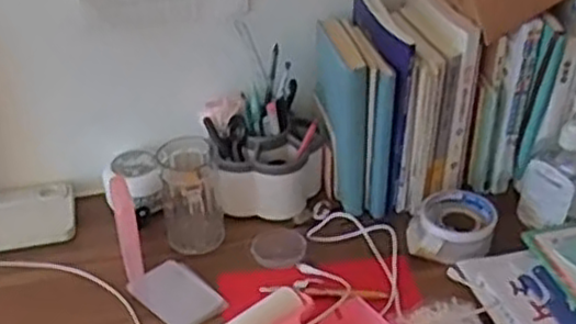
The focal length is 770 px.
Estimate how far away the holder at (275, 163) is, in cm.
102.3
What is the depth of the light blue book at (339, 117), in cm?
99.4
